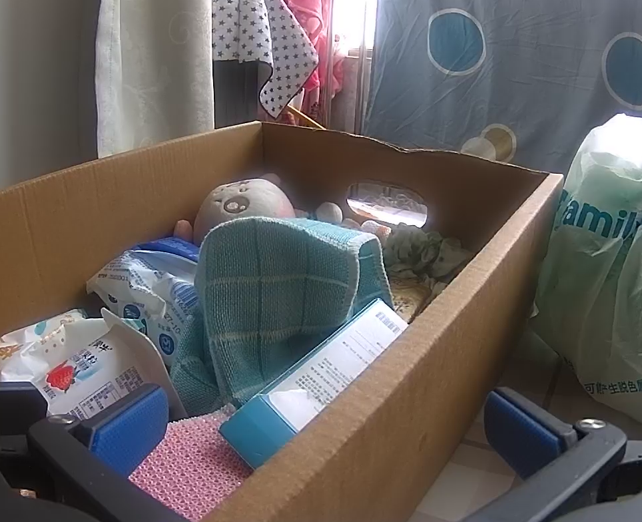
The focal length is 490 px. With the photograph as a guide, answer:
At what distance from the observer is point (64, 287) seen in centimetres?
33.0

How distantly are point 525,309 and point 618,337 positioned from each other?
67mm

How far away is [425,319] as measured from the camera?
0.544 feet

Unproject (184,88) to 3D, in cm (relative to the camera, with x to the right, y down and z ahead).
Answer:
(-25.7, -32.8, 88.6)

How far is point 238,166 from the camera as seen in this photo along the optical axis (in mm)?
456

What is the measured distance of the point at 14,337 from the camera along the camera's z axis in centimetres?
26.4

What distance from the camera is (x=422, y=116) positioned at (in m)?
1.613

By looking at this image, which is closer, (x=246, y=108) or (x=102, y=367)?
(x=102, y=367)

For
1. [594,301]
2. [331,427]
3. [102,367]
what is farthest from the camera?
[594,301]

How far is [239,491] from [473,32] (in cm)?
162.1

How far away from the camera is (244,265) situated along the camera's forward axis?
26.2 centimetres

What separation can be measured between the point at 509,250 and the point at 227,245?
14.4 cm

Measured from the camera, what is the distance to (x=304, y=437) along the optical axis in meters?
0.117

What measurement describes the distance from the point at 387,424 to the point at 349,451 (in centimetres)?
2.2

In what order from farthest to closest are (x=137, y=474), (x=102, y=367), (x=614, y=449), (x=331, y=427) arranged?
(x=102, y=367)
(x=137, y=474)
(x=331, y=427)
(x=614, y=449)

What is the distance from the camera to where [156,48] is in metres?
0.828

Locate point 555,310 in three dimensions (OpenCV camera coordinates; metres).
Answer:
(0.150, 0.031, 0.294)

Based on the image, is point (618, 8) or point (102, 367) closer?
point (102, 367)

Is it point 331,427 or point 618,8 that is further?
point 618,8

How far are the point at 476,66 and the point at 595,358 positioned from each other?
141.1 cm

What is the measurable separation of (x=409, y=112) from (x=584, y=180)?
1428mm

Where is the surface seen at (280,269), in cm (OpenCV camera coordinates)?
(-2.2, 0.4, 26.3)

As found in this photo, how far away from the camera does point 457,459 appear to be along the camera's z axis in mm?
245
